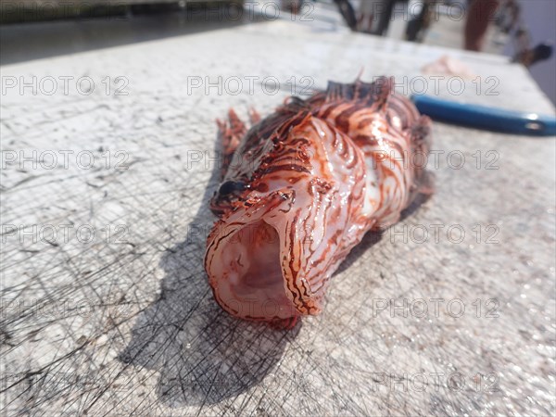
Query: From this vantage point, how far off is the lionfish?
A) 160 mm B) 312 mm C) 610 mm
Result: B
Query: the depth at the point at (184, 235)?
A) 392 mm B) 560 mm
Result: A
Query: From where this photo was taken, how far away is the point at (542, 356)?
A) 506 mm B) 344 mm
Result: B
